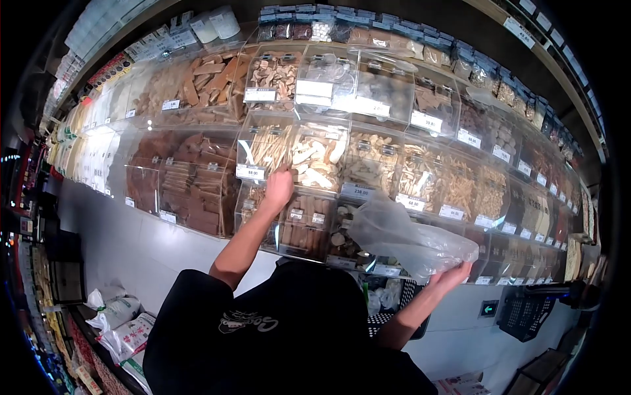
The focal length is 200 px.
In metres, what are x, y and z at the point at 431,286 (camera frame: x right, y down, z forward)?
(0.286, 0.177, 0.369)

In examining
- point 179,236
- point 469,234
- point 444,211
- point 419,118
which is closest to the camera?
point 419,118

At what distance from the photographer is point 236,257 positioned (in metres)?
0.41

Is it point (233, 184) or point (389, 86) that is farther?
point (233, 184)

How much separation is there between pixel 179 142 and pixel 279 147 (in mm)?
455

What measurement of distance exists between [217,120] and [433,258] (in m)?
0.77

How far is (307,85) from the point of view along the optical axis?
1.606 ft

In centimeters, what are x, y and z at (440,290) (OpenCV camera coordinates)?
(29.8, 18.1, 34.7)

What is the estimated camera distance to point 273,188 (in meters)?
0.53

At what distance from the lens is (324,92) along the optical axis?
1.613 feet

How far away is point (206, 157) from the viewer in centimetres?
68.8

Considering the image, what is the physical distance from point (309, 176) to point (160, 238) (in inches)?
72.04

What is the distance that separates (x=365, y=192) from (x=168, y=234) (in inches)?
75.02

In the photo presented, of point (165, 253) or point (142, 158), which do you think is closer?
point (142, 158)

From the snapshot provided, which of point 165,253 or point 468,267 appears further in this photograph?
point 165,253

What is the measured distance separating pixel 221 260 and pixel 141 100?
0.92 metres

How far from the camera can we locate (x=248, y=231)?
453mm

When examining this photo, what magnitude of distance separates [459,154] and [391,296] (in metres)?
0.92

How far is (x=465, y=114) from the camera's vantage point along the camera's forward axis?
0.47 m

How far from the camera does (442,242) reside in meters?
0.35

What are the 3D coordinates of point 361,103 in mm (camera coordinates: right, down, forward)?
(157, -295, 499)

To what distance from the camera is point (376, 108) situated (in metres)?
0.49

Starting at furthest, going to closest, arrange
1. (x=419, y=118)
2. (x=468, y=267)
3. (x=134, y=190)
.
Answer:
(x=134, y=190) → (x=419, y=118) → (x=468, y=267)
